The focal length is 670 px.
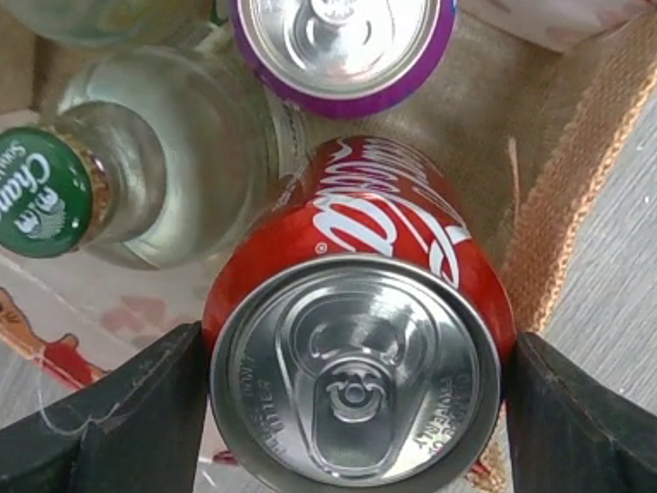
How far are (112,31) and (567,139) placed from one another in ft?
0.412

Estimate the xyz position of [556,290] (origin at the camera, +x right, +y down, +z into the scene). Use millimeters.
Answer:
(56, 11, 161)

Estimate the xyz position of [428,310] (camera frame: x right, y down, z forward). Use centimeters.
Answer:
(1.8, 1.2, 12.1)

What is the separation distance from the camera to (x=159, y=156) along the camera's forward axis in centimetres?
16.5

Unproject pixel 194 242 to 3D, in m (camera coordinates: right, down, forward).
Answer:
(-0.037, -0.001, 0.189)

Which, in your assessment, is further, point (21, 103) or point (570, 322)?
point (570, 322)

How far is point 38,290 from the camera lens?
182 mm

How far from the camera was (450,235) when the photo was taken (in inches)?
5.09

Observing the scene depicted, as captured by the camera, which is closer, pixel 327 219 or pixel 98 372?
pixel 327 219

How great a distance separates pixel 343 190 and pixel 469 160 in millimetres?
172

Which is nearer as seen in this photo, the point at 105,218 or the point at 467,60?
the point at 105,218

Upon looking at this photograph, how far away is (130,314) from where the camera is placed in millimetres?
197

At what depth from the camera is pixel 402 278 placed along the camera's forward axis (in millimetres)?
119

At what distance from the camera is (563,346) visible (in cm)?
31.3

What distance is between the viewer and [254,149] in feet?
0.660

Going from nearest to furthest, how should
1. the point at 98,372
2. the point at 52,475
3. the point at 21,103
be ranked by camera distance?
the point at 52,475 < the point at 98,372 < the point at 21,103

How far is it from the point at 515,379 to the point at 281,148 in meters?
0.118

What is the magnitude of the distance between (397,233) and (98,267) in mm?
114

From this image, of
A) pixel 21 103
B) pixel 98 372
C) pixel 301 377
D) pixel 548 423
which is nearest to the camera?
pixel 548 423

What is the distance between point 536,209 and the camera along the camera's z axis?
0.564 ft

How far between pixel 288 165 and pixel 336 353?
0.111m

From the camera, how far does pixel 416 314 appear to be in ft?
0.396

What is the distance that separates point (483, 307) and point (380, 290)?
20 millimetres
